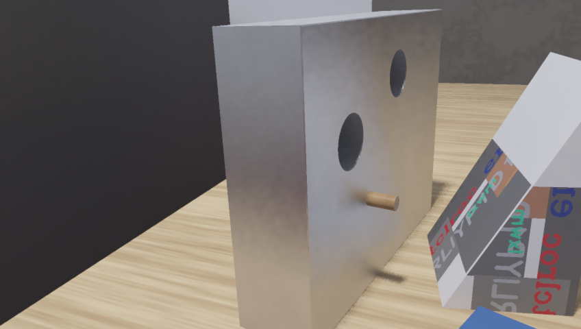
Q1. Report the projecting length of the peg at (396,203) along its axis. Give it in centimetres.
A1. 1.5 centimetres.

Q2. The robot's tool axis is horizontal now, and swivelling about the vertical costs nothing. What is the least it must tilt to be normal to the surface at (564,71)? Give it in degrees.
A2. 27°.

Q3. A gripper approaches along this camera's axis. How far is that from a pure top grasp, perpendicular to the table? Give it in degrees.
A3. 71°.

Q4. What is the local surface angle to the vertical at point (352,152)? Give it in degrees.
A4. 39°.

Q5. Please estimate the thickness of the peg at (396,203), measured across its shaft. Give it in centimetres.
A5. 0.8 centimetres.

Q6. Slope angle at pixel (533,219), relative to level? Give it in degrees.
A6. 90°.

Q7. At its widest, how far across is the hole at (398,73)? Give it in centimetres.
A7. 2.6 centimetres.

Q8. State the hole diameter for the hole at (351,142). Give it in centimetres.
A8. 2.8 centimetres.

